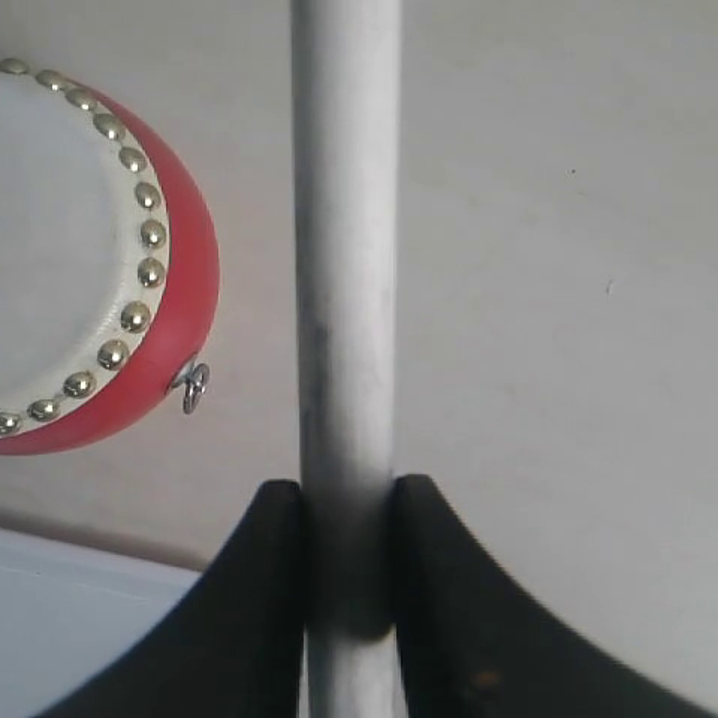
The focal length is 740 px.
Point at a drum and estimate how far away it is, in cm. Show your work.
Pixel: (39, 280)
Edge pixels: (38, 69), (38, 452)
Size in pixels = 452 - 69 = 383 px
True size ~ 12.5 cm
Distance from the camera = focal length * true size / size in pixels = 740 * 12.5 / 383 = 24.2 cm
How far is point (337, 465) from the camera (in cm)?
10.2
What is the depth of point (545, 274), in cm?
32.8
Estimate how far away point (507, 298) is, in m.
0.328
